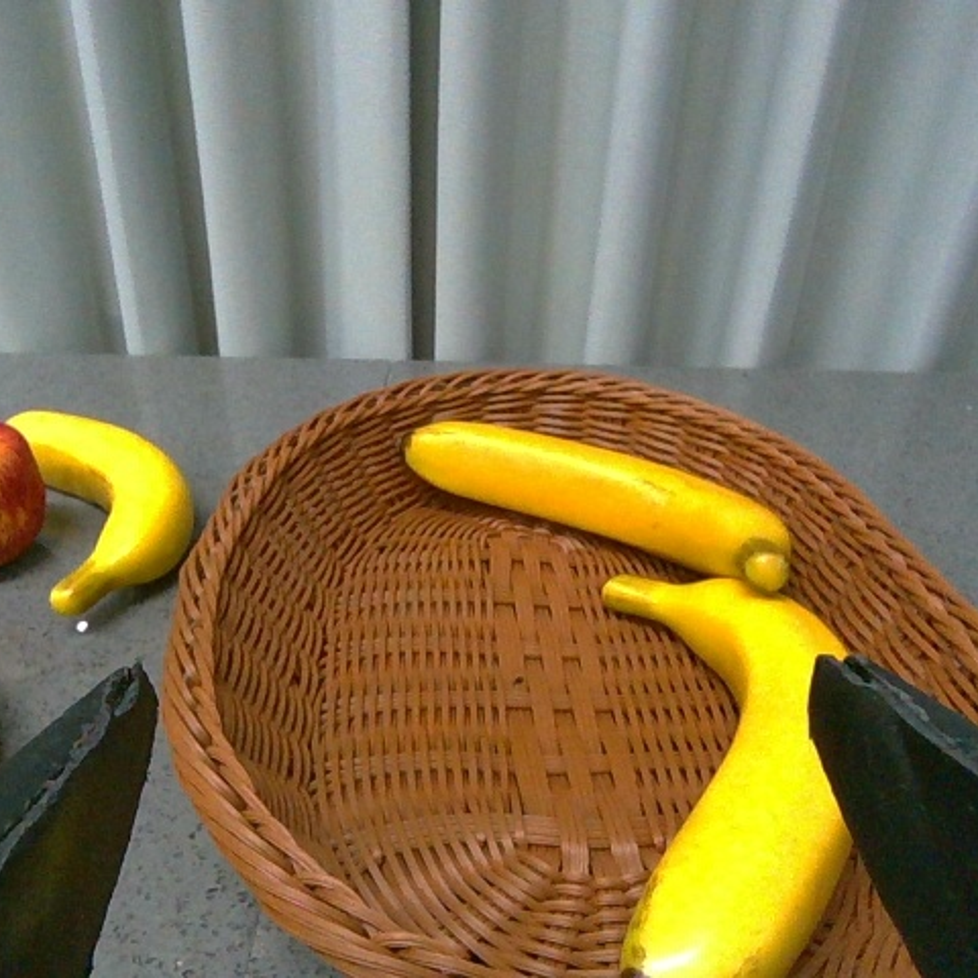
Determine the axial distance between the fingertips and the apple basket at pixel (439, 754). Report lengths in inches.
Still 5 in.
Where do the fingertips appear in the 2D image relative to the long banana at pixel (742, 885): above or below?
In the 2D image, the fingertips are above the long banana at pixel (742, 885).
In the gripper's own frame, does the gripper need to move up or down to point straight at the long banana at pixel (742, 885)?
To aim directly at the long banana at pixel (742, 885), the end effector must shift, in its own frame, down.
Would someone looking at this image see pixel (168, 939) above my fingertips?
No.
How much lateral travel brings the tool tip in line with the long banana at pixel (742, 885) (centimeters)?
7 cm to the right to line up with the long banana at pixel (742, 885).
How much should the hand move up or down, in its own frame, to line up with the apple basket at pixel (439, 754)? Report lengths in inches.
The up/down move of the end effector in its own frame that lines it up with the apple basket at pixel (439, 754) is 6 in down.
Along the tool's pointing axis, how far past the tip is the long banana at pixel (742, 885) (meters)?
0.04 m forward.
